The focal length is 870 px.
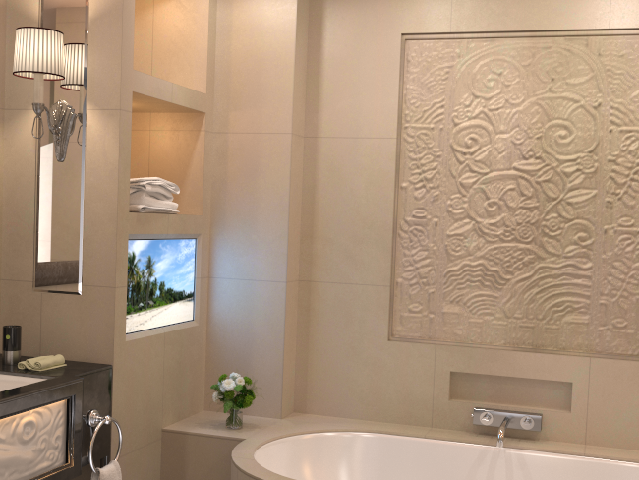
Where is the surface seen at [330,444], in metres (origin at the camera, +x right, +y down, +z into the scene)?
(0.05, 0.85, 3.62)

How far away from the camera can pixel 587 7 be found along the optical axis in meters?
3.51

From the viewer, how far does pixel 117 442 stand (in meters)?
3.23

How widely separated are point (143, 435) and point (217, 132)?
1.35 m

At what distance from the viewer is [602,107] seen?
11.6 ft

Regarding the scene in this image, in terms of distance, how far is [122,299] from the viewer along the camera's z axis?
3.23m

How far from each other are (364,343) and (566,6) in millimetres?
1641

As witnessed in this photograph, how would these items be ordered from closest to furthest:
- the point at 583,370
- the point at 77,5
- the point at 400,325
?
the point at 77,5, the point at 583,370, the point at 400,325

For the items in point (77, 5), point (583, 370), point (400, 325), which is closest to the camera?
point (77, 5)

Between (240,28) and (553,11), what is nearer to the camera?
(553,11)

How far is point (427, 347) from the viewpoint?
3734 millimetres

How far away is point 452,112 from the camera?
147 inches

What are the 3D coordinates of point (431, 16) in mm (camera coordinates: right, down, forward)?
(474, -947, 3717)

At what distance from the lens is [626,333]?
3.49 meters

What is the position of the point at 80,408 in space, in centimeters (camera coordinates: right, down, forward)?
(-80, 56, 290)

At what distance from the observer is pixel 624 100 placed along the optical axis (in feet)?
11.5

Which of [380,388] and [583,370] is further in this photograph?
[380,388]

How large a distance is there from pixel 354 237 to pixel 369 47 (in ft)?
2.71

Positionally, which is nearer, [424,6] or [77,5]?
[77,5]

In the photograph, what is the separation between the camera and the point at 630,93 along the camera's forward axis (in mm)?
3487

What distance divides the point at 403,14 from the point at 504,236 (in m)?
1.04

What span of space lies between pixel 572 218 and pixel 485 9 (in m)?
0.94

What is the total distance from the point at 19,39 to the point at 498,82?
6.17 feet
